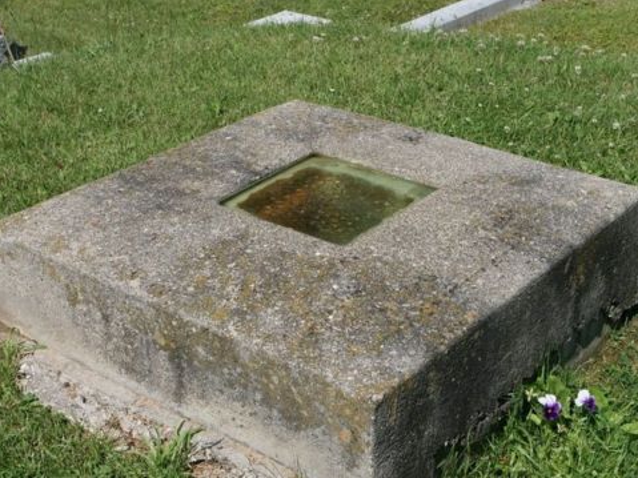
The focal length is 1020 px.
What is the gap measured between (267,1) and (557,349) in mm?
7116

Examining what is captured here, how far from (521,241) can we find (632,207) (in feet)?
1.84

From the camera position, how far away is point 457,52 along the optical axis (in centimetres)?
697

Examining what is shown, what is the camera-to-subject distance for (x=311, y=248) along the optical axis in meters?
3.34

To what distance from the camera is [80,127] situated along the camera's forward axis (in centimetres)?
590

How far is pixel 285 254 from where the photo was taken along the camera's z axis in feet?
10.9

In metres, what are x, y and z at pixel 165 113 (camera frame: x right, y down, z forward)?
(-0.91, -0.74, 6.06)

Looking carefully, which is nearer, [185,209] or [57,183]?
[185,209]

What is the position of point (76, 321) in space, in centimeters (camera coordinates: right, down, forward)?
(-82, 28, 344)

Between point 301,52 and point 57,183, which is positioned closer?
point 57,183

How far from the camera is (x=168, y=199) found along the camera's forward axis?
12.2 ft

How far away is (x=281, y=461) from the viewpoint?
3.01 m

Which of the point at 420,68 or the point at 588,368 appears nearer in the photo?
the point at 588,368

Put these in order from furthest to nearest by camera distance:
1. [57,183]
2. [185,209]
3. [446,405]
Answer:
1. [57,183]
2. [185,209]
3. [446,405]

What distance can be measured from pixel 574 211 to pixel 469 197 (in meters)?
0.38

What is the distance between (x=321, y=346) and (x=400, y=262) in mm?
513

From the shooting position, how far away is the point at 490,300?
308 centimetres

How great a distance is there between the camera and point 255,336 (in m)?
2.93

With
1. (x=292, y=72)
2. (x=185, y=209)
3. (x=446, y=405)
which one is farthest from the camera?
(x=292, y=72)

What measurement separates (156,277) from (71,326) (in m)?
0.46

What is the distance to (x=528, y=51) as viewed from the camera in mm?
7002

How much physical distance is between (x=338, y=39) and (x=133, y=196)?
3968 millimetres

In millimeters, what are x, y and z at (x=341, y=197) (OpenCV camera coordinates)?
(85, -154, 3796)
